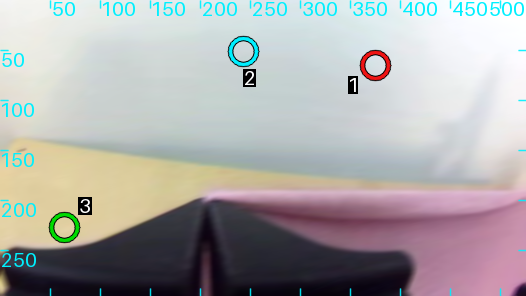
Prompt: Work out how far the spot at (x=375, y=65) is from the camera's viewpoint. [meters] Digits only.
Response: 0.414

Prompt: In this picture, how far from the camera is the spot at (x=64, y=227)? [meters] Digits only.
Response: 0.290

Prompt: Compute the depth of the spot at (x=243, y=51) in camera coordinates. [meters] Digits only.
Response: 0.362

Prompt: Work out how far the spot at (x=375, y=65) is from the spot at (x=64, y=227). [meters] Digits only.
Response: 0.469

